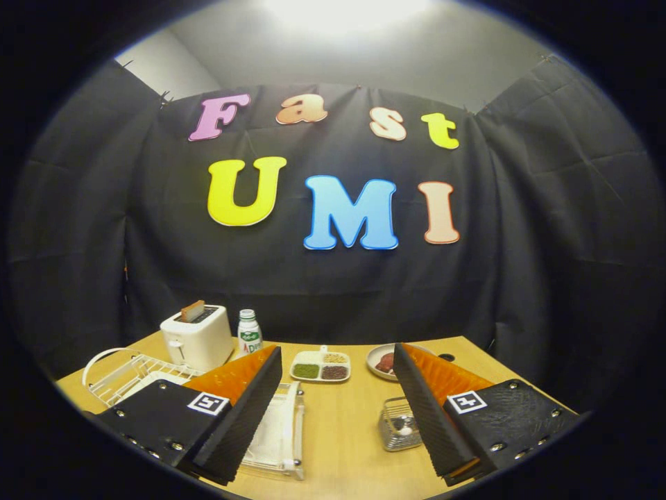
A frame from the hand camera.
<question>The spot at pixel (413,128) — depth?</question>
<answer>Around 81.7 centimetres</answer>
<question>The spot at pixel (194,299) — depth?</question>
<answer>Around 70.8 centimetres</answer>
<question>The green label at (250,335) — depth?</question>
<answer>Around 45.2 centimetres</answer>
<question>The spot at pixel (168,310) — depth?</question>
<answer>Around 68.6 centimetres</answer>
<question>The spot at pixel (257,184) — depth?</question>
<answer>Around 75.0 centimetres</answer>
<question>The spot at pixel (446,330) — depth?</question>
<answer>Around 78.6 centimetres</answer>
